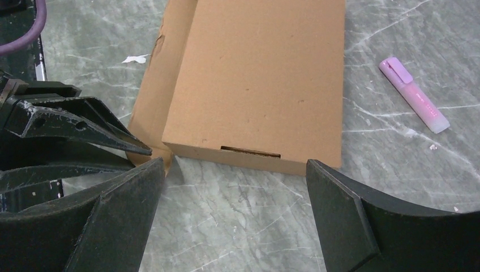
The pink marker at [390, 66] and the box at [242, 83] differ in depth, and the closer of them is the box.
